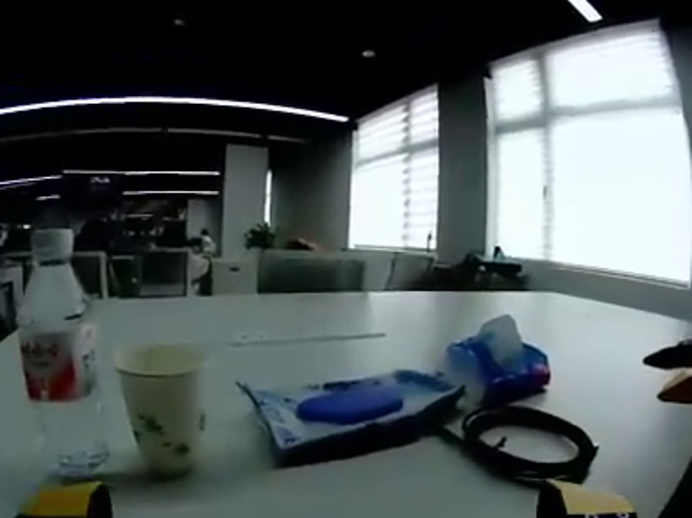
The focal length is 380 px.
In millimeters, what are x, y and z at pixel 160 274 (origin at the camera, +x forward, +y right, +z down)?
(3044, -1625, 95)

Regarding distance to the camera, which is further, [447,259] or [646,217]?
[447,259]

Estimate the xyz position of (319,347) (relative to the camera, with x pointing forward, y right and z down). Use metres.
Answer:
(0.617, -0.045, 0.147)

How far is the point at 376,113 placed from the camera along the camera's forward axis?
15.966 ft

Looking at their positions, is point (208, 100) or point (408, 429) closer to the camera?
point (408, 429)

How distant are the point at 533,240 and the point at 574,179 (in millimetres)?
596

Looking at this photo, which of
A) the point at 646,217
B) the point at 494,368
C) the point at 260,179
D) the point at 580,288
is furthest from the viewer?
the point at 260,179

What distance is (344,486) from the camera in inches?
9.21

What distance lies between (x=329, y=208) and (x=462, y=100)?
270.7 cm

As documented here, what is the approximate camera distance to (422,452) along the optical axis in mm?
284

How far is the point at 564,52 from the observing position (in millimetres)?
2333

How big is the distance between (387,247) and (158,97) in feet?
11.08

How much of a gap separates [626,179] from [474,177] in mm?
1446

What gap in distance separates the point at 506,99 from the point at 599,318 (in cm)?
255.9

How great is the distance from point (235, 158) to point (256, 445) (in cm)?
581.0

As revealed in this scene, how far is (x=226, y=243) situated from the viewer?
5.51 metres

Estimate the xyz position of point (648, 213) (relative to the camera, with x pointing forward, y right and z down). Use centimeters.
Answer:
(179.2, 186.7, -36.5)

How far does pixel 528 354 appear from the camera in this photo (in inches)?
17.25

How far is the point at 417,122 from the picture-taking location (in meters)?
4.07

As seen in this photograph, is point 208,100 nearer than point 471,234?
No

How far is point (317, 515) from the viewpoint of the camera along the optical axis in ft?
0.65

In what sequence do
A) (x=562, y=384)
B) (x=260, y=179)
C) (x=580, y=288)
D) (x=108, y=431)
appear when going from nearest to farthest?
1. (x=108, y=431)
2. (x=562, y=384)
3. (x=580, y=288)
4. (x=260, y=179)

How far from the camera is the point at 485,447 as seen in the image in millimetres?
266
